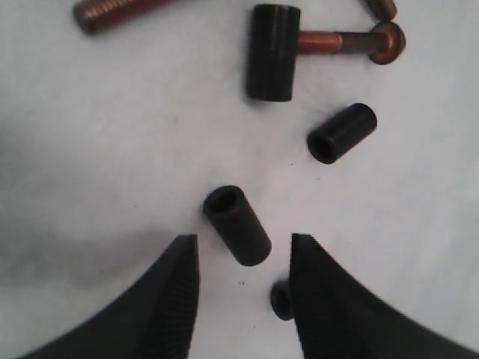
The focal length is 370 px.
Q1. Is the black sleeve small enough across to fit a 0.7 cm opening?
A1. No

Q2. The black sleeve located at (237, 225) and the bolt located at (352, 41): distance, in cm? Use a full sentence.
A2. The segment joining the black sleeve and the bolt has a length of 9.9 cm.

